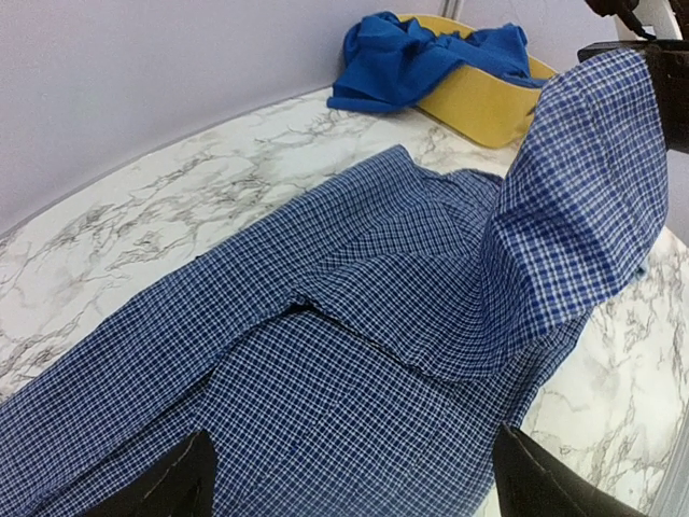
closer to viewer the point at (297, 453) vs the point at (627, 77) ... the point at (627, 77)
the point at (362, 267) or the point at (124, 120) farther away ... the point at (124, 120)
depth at the point at (434, 128) ... 52.2 centimetres
viewer distance to the point at (580, 403) ... 28.0 centimetres
measured distance the point at (434, 128) to the point at (627, 77) ... 39.3 centimetres
the point at (322, 334) depth from viewpoint ... 27.5 centimetres
